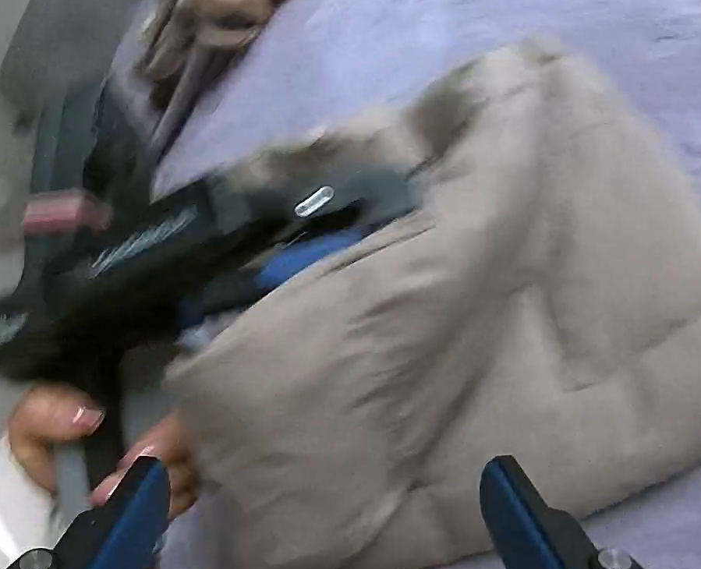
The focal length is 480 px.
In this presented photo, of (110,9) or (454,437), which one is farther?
(110,9)

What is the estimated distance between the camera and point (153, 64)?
28.14 inches

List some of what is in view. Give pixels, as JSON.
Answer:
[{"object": "jacket", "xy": [492, 305]}]

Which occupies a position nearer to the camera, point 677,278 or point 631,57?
point 677,278

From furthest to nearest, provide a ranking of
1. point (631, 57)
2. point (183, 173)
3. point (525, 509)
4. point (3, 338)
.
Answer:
point (183, 173) → point (631, 57) → point (3, 338) → point (525, 509)

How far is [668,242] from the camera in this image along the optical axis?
17.4 cm

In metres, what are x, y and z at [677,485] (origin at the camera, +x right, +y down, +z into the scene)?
(0.151, 0.086, 0.166)

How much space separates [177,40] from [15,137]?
5.623 ft

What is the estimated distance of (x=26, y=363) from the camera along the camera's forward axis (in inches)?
5.70

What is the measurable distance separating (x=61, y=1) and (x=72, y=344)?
1.840 meters

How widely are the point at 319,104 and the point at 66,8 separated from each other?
156.1cm

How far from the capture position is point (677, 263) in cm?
17.1

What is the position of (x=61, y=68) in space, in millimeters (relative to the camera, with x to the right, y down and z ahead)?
(-1126, -901, 1531)

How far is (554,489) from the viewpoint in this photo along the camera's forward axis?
179mm

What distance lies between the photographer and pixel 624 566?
6.6 centimetres

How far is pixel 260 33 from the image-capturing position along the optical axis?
67.3cm

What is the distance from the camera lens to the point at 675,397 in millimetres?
159

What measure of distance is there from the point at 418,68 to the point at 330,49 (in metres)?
0.160
